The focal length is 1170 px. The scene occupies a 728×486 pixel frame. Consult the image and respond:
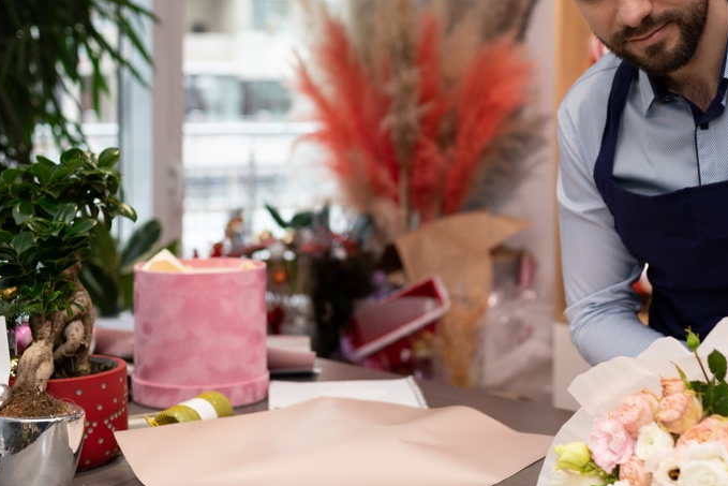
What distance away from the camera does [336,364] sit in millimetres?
2139

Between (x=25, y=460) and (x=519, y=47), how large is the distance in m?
2.82

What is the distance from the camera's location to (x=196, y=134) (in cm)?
422

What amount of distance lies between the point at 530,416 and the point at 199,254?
2294 mm

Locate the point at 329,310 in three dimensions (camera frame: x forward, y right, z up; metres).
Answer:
(3.38, -0.10, -0.19)

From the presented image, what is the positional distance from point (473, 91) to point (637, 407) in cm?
285

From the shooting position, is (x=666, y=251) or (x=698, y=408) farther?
(x=666, y=251)

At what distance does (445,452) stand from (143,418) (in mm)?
421

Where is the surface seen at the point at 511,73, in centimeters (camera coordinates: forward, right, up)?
(378, 48, 55)

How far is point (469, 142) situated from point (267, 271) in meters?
0.86

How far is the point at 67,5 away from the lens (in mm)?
3193

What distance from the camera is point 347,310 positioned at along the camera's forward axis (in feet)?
11.1

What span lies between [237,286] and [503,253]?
7.32 ft

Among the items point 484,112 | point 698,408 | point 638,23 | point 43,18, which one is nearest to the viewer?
point 698,408

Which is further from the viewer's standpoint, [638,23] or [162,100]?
[162,100]

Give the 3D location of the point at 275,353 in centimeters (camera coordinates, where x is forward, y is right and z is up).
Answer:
(200, -15, -19)

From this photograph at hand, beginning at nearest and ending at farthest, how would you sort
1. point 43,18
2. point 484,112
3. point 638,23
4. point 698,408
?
1. point 698,408
2. point 638,23
3. point 43,18
4. point 484,112

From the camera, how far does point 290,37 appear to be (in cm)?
439

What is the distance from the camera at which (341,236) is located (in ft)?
11.5

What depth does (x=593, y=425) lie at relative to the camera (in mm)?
1085

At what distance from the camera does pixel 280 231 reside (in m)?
4.24

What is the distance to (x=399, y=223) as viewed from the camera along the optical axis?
385 cm

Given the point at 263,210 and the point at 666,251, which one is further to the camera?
the point at 263,210
